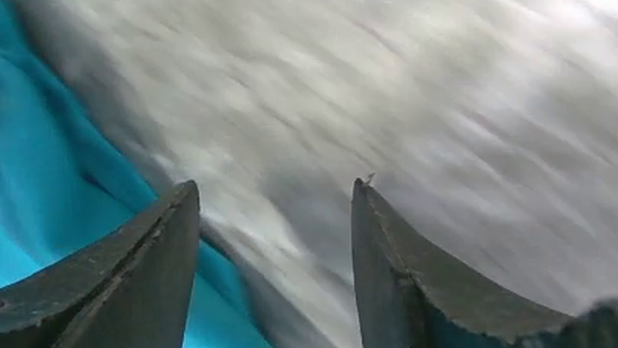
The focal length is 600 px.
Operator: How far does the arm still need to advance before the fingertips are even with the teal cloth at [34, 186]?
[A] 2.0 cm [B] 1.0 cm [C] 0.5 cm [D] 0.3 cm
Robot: [A] 2.0 cm
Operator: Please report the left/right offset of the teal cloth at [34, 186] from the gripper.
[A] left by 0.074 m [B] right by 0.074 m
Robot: [A] left by 0.074 m
